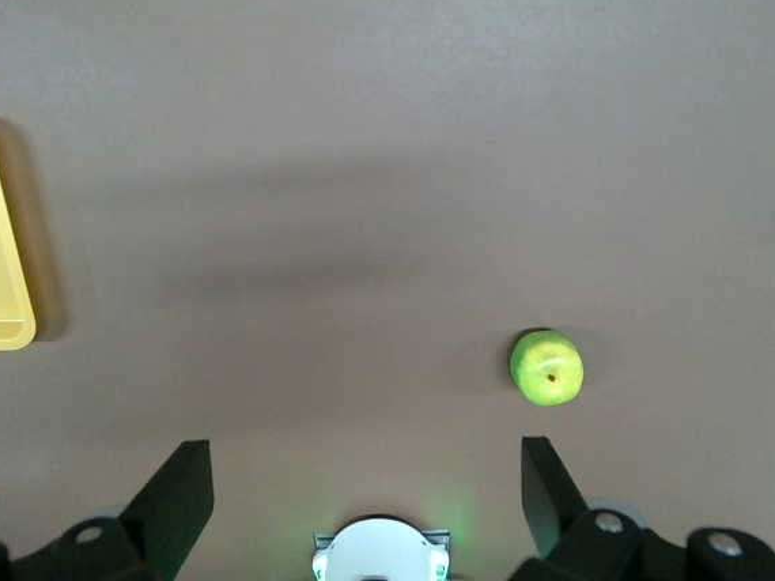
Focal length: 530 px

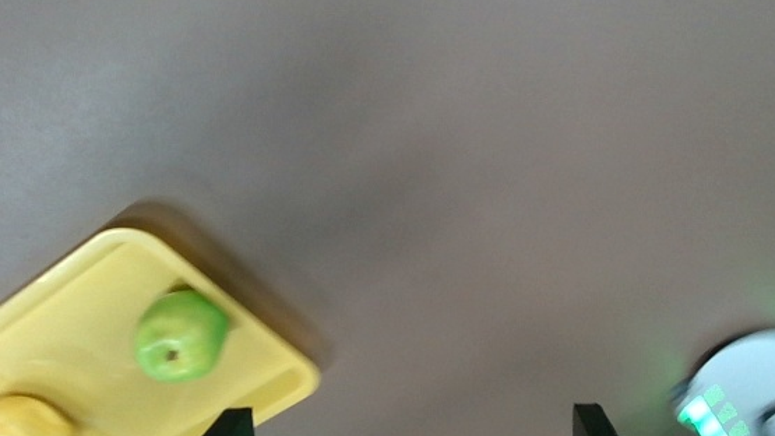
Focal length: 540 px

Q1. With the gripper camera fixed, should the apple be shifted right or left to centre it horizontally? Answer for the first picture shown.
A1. left

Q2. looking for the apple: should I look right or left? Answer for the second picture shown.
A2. left

